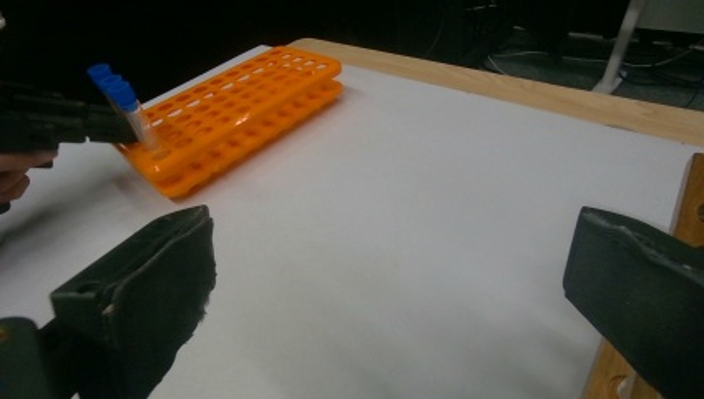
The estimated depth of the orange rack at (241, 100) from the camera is 38 cm.
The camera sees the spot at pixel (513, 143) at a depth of 34 cm.
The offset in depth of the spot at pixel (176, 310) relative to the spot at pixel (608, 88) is -136 cm.
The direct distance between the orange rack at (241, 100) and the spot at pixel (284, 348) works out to 26 cm.
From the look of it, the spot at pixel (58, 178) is 41 cm from the camera.
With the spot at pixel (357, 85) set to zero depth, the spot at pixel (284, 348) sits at -24 cm.
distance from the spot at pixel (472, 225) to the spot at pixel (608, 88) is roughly 156 cm
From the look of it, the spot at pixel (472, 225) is 28 cm from the camera.
